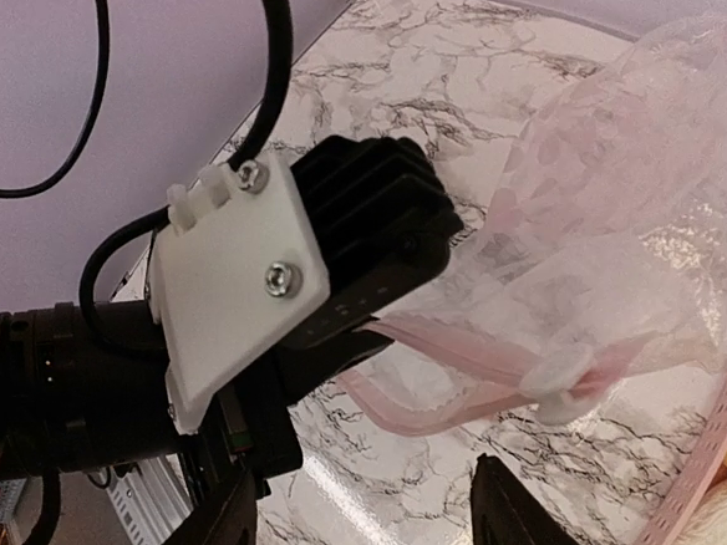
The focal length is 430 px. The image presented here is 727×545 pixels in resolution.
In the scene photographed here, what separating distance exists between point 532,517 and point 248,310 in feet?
0.23

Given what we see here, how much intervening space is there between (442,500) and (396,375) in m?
0.12

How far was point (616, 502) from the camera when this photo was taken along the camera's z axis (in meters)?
0.25

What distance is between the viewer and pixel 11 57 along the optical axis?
36.5 cm

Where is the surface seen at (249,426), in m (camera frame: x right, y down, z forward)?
(-0.033, 0.045, 0.118)

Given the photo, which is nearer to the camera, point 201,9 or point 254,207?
point 254,207

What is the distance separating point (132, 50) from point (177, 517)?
601 millimetres

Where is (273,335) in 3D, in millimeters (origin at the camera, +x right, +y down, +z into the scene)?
(-18, 13, 85)

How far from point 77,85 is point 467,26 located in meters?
0.52

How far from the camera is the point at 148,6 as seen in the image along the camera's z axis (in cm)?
46.0

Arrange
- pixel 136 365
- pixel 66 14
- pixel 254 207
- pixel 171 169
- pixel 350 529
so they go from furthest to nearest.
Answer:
1. pixel 171 169
2. pixel 66 14
3. pixel 350 529
4. pixel 136 365
5. pixel 254 207

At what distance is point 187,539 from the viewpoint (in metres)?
0.06

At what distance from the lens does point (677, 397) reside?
256mm

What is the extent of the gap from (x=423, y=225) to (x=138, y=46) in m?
0.59

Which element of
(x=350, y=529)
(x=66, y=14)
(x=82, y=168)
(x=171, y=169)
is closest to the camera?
(x=350, y=529)

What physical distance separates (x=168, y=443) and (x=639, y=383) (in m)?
0.31

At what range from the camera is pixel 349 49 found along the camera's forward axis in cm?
55.1

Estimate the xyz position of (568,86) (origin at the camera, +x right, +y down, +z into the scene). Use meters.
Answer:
(0.213, -0.192, 0.383)

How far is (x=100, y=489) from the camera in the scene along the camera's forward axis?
0.48 m

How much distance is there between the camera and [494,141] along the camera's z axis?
40.0cm

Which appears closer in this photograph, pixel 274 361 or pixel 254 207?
pixel 254 207

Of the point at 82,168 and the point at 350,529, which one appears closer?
the point at 350,529

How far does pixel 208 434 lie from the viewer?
0.12 m
